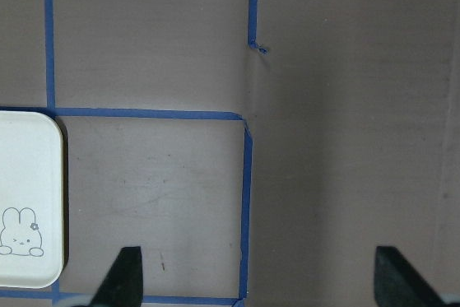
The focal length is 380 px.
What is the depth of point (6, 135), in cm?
46.6
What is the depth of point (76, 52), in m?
0.456
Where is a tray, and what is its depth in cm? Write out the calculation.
Pixel: (13, 182)
Edge pixels: (16, 111), (16, 287)
Apparent size = 287 − 111 = 176 px
Real size ≈ 22.8 cm
Depth = focal length × real size ÷ apparent size = 380 × 22.8 ÷ 176 = 49.2 cm
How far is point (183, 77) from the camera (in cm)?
45.8
